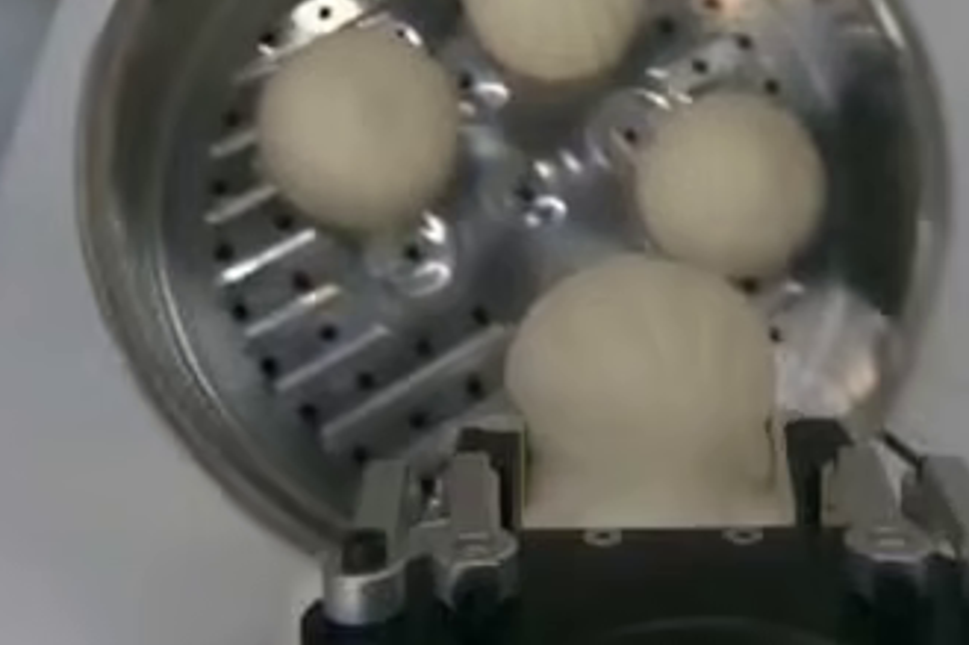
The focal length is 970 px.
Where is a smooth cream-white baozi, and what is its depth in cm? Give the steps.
Location: (357, 119)
Edge pixels: (288, 58), (432, 202)
Size in pixels = sqrt((432 - 288)^2 + (202 - 58)^2) = 204 px
Real size ≈ 7.3 cm
Distance from the camera = focal length * real size / size in pixels = 970 * 7.3 / 204 = 34.7 cm
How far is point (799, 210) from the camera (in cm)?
37.3
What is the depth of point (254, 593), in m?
0.48
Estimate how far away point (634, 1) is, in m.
0.38
